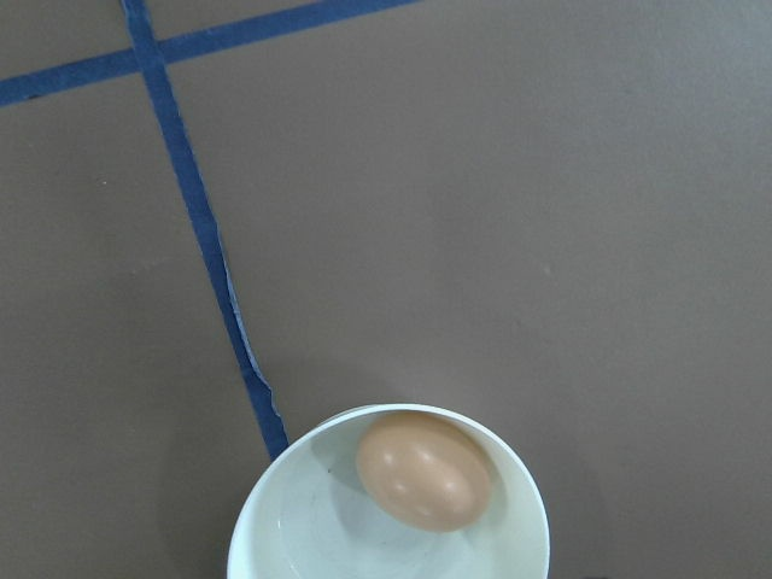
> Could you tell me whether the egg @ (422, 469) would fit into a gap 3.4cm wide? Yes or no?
No
